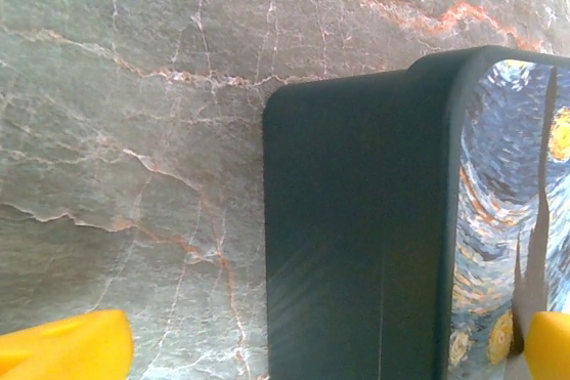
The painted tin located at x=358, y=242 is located 2 cm from the end effector's fingertips.
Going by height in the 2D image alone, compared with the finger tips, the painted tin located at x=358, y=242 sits higher.
